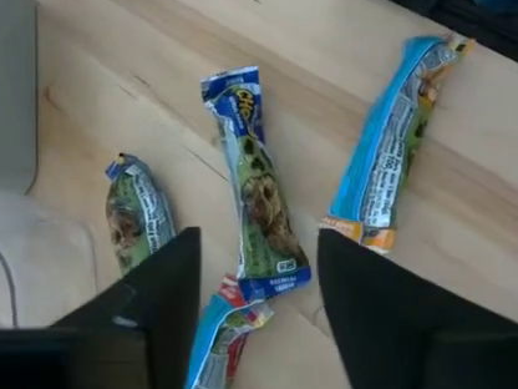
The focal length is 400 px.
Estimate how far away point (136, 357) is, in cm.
5.2
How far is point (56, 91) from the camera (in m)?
0.30
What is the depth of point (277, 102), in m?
0.25
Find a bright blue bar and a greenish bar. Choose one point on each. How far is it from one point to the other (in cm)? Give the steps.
Bright blue bar: at (391, 134), depth ≈ 20.9 cm
Greenish bar: at (133, 215), depth ≈ 23.9 cm
Offset in the image plane ≈ 14.7 cm
Depth offset = 23.9 − 20.9 = 3.0 cm
Straight-line distance = √(offset in the image plane² + depth offset²) = √(14.7² + 3.0²) = 15.0 cm
